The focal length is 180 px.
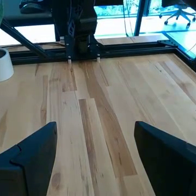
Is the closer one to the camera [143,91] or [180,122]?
[180,122]

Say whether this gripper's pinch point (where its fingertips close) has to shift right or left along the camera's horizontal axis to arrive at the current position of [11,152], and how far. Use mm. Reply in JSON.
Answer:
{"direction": "left", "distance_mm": 34}

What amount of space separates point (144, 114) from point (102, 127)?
115mm

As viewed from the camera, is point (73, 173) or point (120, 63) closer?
point (73, 173)

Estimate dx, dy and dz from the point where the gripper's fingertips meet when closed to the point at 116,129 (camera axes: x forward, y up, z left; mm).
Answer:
(302, -53, -42)

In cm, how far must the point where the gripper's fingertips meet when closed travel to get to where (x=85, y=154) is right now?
26.7

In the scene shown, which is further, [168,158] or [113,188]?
[113,188]

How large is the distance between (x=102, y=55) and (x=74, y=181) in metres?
0.466

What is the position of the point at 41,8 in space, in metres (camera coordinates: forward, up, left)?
(0.881, 0.461, 0.290)

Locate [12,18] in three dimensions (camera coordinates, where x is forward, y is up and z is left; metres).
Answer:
(0.842, 0.399, 0.425)

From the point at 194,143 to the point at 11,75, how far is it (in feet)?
1.772

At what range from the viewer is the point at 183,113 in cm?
46.2

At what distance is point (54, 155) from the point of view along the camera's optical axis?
0.095 metres

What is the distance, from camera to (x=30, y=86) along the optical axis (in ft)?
1.706

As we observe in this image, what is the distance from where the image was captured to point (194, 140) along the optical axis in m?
0.399

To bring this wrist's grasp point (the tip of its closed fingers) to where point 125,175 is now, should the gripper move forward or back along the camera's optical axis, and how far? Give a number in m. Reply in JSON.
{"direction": "forward", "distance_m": 0.219}

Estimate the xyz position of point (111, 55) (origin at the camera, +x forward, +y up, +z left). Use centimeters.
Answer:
(66.5, 15.7, -5.0)

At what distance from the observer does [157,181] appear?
0.084 meters

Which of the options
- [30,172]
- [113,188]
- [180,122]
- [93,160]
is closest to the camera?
[30,172]

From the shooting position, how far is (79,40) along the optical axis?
0.610 meters

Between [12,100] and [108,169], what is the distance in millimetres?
318

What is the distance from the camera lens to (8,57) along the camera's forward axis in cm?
52.9

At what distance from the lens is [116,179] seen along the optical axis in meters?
0.323

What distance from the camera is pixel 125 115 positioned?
0.447 metres

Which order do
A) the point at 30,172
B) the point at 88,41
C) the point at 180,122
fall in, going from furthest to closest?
the point at 88,41 → the point at 180,122 → the point at 30,172

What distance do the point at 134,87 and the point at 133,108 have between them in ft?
0.304

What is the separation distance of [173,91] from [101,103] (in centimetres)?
21.6
